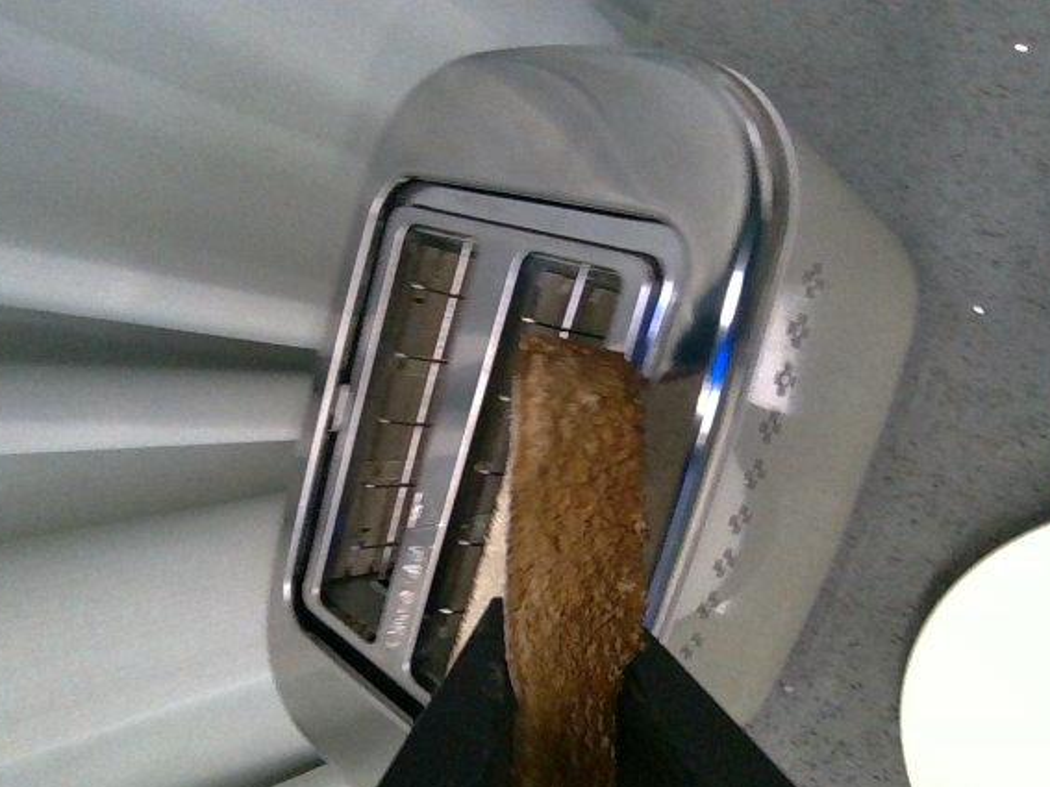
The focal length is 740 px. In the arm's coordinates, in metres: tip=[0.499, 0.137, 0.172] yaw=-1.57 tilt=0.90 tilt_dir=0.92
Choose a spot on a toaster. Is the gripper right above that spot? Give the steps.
Toaster: at (617, 200)
Where the gripper would land: (967, 503)
Offset right in the picture ≈ -0.046 m
Offset up in the picture ≈ 0.086 m
Picture right, in the arm's axes = (cos(yaw), sin(yaw)) = (cos(-1.57), sin(-1.57)) = (0.001, -1.000)
Picture up, in the arm's axes = (-sin(yaw), cos(yaw)) = (1.000, 0.001)
Move = offset right · picture right + offset up · picture up = -0.046 · (0.001, -1.000) + 0.086 · (1.000, 0.001) = (0.086, 0.046) m
Goal = tip + move = (0.499, 0.137) + (0.086, 0.046) = (0.585, 0.183) m
Length of the move = √(0.086² + 0.046²) = 0.098 m
Lined up (within 0.02 m)? 0.098 ≥ 0.02, so no
